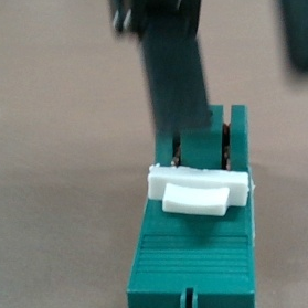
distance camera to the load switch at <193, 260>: 0.15 m
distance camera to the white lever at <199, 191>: 0.16 m
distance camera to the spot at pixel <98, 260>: 0.20 m
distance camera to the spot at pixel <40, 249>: 0.21 m
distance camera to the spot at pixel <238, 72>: 0.36 m
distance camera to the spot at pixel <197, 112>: 0.16 m
